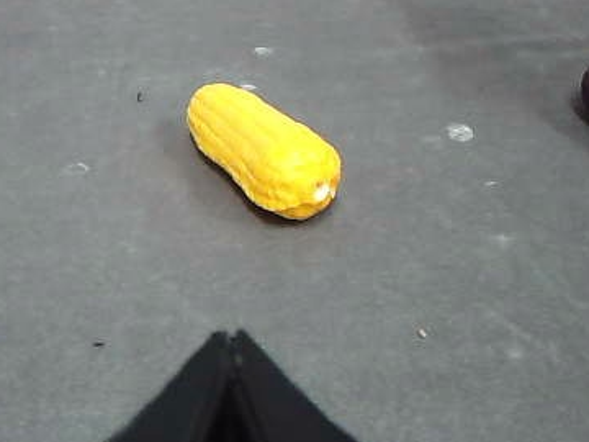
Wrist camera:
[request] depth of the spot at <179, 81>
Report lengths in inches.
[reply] roughly 21 in
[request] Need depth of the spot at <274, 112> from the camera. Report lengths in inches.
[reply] roughly 16 in
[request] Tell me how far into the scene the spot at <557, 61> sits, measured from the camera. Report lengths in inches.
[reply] roughly 22 in
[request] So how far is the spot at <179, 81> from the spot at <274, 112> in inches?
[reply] roughly 6 in
